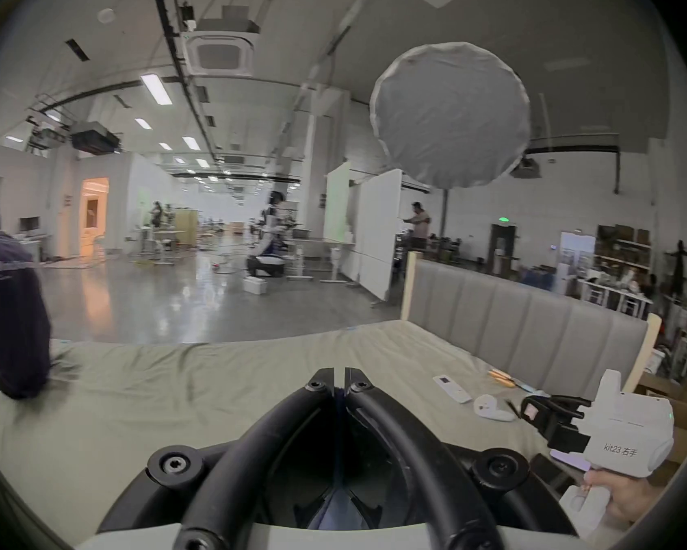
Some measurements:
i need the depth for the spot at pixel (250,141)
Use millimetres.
The camera is 6521 mm from the spot at pixel (250,141).
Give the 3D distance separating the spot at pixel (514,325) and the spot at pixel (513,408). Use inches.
roughly 12.1 in
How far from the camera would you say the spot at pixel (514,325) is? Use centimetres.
Roughly 69.8 cm.
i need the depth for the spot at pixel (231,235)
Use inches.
245.5 in from the camera.
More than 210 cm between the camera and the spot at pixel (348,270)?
yes
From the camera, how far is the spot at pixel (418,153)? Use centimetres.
Close to 108.8 cm.
